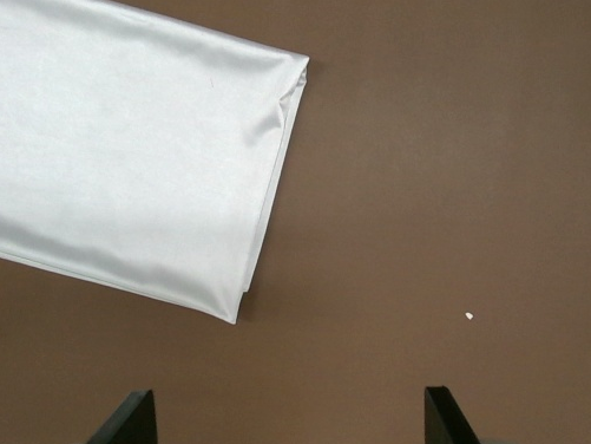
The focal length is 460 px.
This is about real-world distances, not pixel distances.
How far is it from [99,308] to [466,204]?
1.648 feet

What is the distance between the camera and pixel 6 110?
0.600m

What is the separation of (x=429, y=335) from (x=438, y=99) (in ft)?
1.013

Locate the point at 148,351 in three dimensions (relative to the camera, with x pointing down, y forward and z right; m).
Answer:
(0.173, 0.620, -0.196)

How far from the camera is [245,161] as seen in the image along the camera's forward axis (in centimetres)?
58.7

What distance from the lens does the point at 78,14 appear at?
1.915 ft

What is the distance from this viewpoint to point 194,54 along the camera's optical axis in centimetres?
57.9

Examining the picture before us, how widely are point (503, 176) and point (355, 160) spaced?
0.632 ft

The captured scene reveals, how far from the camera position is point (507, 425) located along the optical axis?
1.975 ft

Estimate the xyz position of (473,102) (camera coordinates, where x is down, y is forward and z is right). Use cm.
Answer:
(-15.3, 57.0, 22.8)

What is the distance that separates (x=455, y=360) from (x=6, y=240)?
2.005 feet

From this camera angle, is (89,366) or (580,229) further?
(89,366)

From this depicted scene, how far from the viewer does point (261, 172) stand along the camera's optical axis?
0.587 m

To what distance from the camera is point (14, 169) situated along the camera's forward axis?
1.983 ft

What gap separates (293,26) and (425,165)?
24.3cm

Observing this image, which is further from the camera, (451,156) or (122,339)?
(122,339)

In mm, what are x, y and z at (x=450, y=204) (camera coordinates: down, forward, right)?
(-22, 583, 201)

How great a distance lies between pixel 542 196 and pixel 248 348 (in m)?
0.435

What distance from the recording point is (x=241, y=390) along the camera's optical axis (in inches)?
24.31

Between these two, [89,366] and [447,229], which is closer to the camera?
[447,229]

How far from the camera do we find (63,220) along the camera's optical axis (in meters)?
0.605
